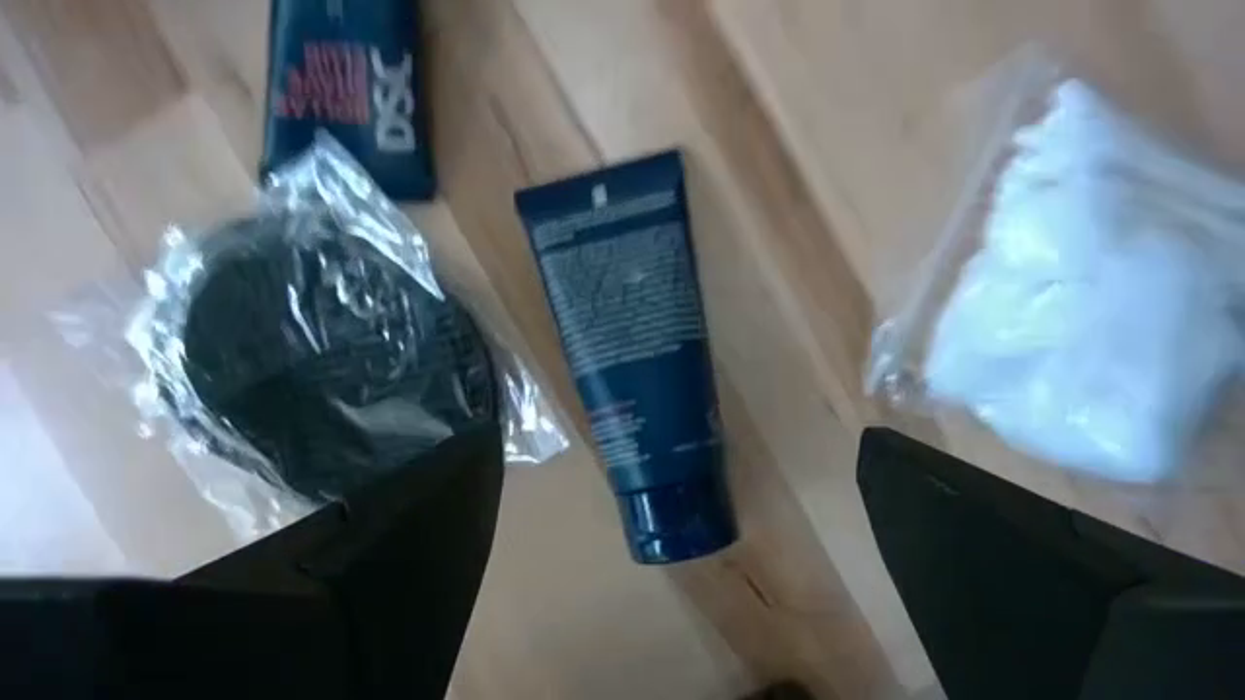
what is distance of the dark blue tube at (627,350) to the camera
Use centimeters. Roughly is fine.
15 cm
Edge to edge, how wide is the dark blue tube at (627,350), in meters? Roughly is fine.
0.03 m
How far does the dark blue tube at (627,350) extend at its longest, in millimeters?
102 mm
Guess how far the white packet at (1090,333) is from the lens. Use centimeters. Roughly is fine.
15 cm
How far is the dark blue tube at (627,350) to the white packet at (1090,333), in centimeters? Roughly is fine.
11 cm
